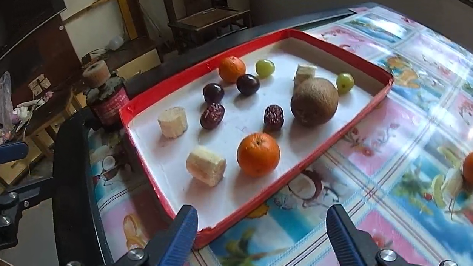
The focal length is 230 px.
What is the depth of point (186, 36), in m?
1.300
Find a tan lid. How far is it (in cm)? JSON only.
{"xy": [96, 73], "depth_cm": 20.4}
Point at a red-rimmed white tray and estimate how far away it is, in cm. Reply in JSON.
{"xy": [343, 128], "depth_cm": 20.0}
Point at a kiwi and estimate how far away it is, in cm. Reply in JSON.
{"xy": [315, 103], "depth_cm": 21.3}
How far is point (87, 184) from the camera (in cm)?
19.9
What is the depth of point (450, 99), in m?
0.264
